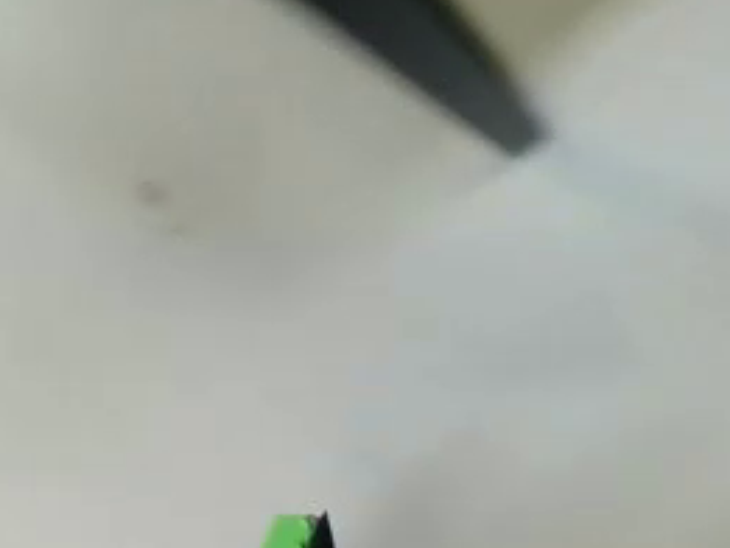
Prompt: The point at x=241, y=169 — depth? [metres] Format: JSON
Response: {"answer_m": 0.269}

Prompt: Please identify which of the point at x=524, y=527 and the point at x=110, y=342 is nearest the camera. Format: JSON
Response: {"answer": "point at x=524, y=527"}

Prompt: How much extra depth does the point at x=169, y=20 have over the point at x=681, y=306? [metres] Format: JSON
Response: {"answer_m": 0.049}

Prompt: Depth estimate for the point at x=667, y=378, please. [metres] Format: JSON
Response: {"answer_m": 0.231}

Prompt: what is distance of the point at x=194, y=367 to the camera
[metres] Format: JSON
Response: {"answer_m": 0.271}

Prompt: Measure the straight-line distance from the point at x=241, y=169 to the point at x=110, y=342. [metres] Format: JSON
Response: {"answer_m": 0.062}

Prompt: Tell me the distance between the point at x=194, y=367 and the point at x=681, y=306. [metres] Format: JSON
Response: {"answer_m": 0.128}

